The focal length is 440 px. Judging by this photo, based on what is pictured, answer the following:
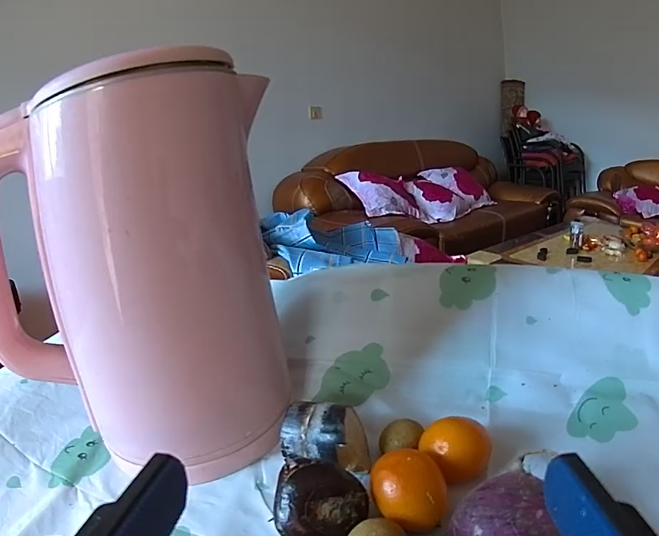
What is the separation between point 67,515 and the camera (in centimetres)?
18.8

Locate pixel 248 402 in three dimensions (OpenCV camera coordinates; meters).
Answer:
(-0.047, 0.074, 0.234)

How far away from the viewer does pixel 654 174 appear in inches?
115.01

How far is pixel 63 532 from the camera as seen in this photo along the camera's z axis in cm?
17.5

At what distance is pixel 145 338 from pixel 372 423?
0.14 meters

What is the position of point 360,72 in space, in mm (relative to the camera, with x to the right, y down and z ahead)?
(201, -1461, 2986)

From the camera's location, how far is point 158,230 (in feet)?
0.63

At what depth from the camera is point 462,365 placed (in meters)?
0.28

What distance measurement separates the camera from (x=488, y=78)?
3.97 m

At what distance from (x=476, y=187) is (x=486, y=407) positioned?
9.883 feet

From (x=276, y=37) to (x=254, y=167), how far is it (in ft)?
2.93

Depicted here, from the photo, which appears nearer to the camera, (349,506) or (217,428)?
(349,506)

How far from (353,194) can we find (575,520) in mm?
2464

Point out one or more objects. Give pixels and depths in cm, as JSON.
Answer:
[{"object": "purple round fruit", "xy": [504, 532], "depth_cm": 12.4}, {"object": "tall pink kettle", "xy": [150, 274], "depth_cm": 19.4}]

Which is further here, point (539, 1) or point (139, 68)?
point (539, 1)

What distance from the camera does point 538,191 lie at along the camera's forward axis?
3215mm

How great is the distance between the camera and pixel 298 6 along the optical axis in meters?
2.56
